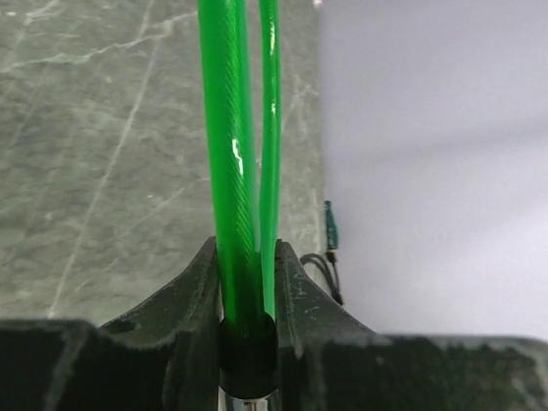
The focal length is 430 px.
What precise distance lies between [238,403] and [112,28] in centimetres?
36.0

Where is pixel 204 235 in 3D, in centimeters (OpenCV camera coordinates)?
(-7.4, 3.2, 44.9)

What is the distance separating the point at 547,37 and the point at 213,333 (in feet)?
2.439

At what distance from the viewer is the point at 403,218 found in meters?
0.705

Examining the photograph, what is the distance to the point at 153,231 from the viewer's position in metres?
0.390

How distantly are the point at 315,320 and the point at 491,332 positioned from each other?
0.646m

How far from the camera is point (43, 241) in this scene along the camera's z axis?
0.300 m

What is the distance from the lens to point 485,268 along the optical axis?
2.087ft

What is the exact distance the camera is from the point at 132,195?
374 millimetres

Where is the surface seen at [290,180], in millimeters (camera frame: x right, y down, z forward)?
(24, -37, 631)

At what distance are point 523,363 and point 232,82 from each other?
0.084 metres

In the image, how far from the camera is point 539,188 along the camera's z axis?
61.3 cm

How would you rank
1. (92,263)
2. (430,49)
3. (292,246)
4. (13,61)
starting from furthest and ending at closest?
(430,49)
(292,246)
(92,263)
(13,61)

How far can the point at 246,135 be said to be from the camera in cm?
10.5

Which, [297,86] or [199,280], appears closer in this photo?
[199,280]

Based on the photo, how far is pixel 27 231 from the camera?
291 mm

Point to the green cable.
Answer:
[234,156]

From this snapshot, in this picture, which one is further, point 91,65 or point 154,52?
point 154,52
